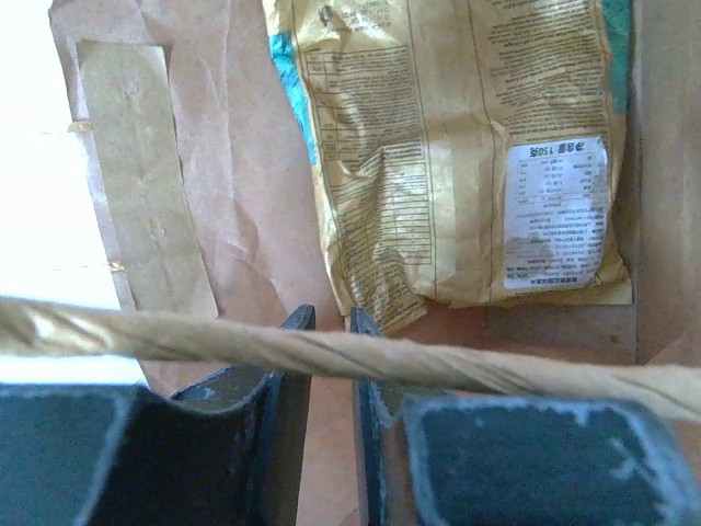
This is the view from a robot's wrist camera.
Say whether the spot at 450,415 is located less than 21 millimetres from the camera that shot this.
Nope.
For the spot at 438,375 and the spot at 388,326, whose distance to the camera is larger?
The spot at 388,326.
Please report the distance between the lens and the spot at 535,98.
About 249 millimetres.
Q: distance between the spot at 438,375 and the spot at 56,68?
About 219 millimetres.
